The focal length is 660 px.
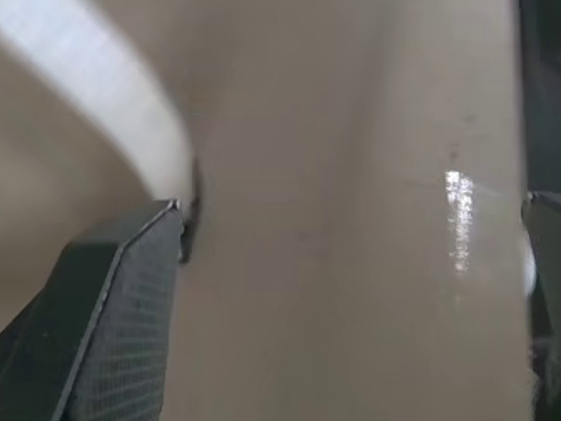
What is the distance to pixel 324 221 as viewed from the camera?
0.600 feet

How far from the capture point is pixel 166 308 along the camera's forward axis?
0.104 meters

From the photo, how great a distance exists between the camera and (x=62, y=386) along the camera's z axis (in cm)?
6.3

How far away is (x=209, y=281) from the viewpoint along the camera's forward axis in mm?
158

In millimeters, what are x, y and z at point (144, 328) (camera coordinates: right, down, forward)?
(-17, 15, 86)

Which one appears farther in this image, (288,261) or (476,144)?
(476,144)

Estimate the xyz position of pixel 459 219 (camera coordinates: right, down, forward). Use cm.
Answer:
(5.7, 0.3, 20.7)

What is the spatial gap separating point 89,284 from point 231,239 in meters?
0.094

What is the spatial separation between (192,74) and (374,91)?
0.065 metres

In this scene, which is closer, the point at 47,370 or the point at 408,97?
the point at 47,370

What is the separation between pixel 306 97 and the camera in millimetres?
203

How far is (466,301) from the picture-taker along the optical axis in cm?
19.1

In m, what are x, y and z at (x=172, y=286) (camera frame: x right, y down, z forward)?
(-0.018, 0.012, 0.110)

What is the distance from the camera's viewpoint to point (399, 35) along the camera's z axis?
239 mm

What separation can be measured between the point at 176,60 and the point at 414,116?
8.4 centimetres

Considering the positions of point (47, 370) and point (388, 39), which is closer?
point (47, 370)

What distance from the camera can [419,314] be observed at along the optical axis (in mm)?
182

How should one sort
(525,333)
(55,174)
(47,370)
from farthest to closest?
(525,333) → (55,174) → (47,370)

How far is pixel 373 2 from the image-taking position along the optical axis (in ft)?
0.793

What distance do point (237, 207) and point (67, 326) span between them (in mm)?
105

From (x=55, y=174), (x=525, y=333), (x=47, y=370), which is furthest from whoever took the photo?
(x=525, y=333)

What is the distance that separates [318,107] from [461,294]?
71mm
